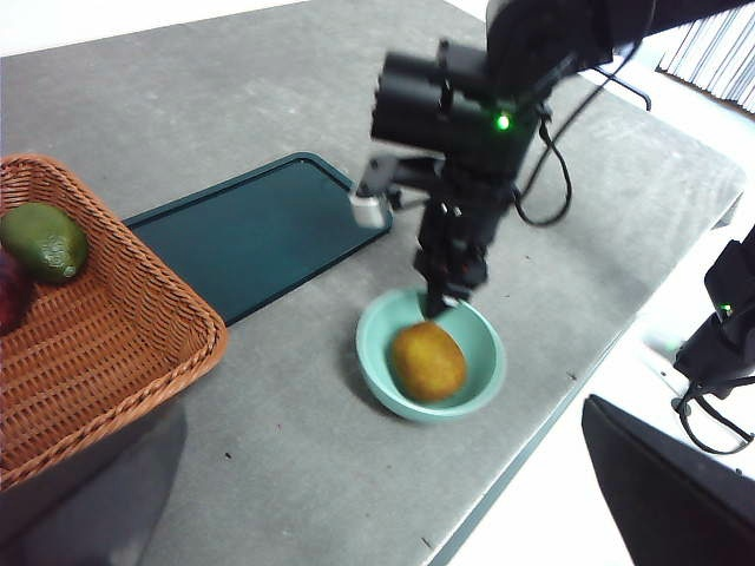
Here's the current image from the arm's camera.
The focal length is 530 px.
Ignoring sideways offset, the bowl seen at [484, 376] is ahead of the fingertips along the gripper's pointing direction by 28.4 cm.
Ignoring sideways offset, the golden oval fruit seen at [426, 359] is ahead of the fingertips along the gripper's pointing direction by 28.5 cm.
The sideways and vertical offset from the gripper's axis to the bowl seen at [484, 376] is 8.0 cm right and 15.7 cm down.
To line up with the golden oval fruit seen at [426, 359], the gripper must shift right.
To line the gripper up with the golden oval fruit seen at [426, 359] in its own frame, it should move 3.2 cm right and 14.1 cm down.
